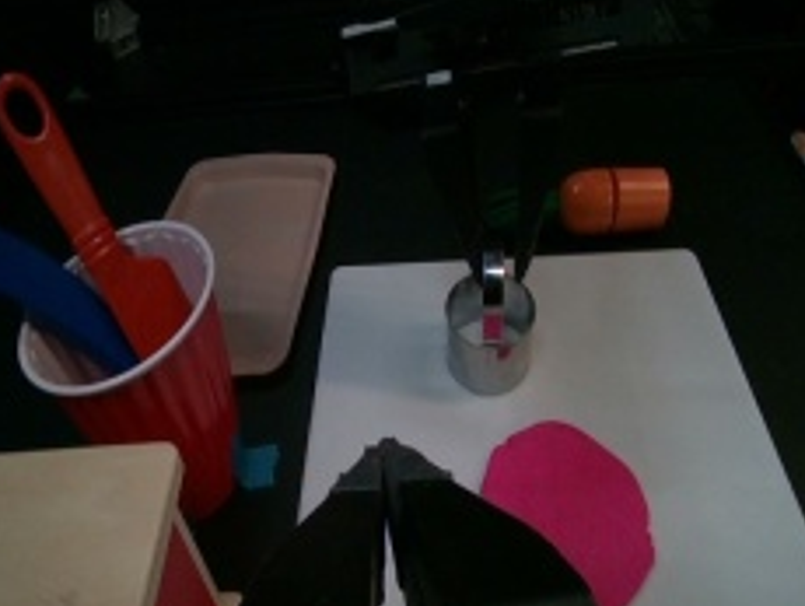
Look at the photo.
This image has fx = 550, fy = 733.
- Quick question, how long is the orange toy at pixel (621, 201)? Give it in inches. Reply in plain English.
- Around 2.8 in, longest side.
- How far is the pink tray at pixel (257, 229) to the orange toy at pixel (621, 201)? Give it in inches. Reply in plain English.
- approx 10.9 in
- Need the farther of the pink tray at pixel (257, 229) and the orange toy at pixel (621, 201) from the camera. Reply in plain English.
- Probably the pink tray.
